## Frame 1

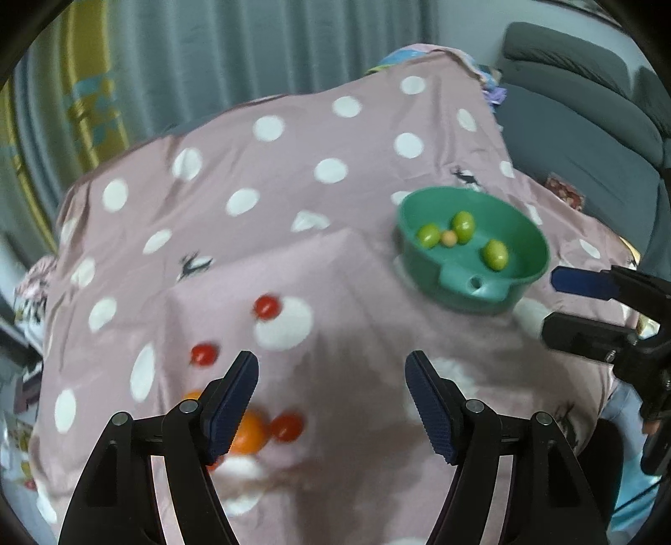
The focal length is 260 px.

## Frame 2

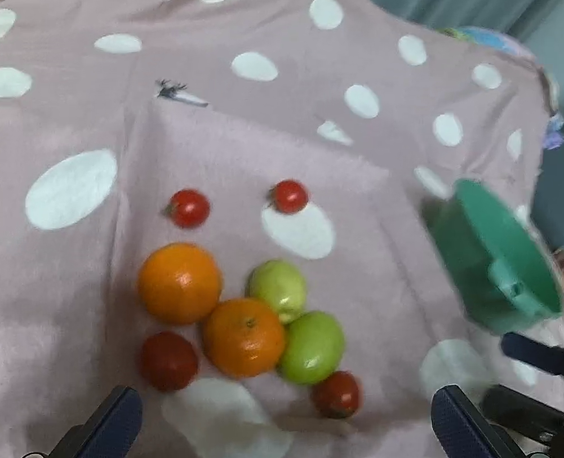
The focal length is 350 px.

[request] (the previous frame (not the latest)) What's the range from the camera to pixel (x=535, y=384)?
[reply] approximately 19.4 centimeters
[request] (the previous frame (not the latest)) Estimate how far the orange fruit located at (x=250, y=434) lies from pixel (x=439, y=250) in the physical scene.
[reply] approximately 33.4 centimeters
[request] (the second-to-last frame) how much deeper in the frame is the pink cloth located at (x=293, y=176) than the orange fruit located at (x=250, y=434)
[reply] approximately 33.2 centimeters
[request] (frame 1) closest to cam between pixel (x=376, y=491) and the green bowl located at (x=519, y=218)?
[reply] pixel (x=376, y=491)
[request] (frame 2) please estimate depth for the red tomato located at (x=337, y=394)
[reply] approximately 17.8 centimeters
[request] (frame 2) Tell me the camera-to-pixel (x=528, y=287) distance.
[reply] approximately 39.0 centimeters
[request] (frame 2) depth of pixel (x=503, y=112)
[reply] approximately 62.2 centimeters
